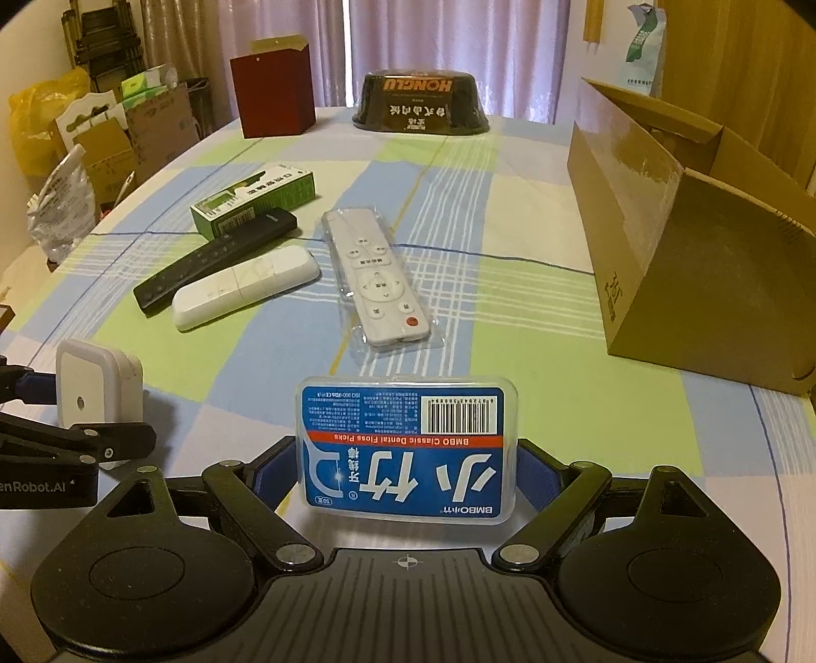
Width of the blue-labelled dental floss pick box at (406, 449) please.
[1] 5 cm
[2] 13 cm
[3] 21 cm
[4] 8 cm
1
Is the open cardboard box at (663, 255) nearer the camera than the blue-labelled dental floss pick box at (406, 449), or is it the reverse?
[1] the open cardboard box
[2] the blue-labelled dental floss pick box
2
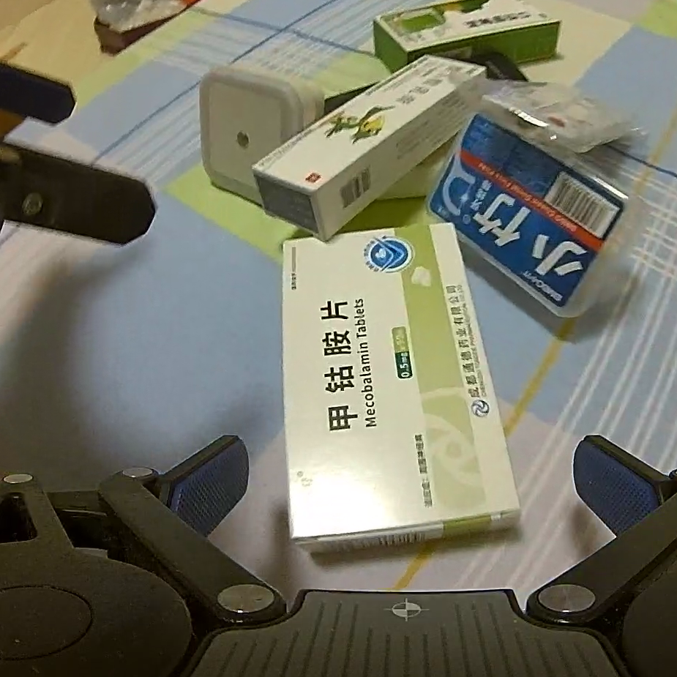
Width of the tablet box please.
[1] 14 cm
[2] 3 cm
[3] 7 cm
3
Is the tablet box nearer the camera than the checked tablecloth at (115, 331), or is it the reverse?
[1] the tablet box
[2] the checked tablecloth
1
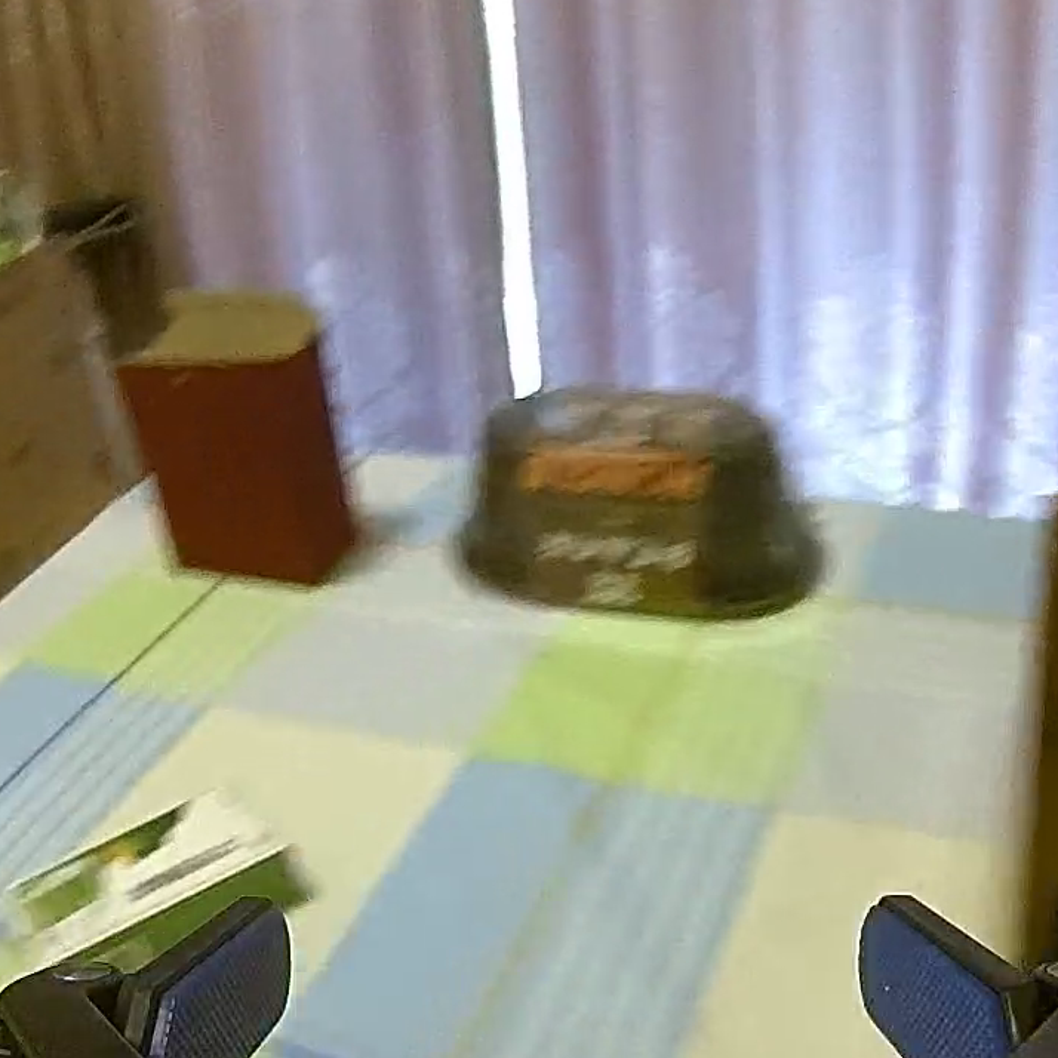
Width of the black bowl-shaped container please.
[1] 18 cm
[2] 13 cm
2
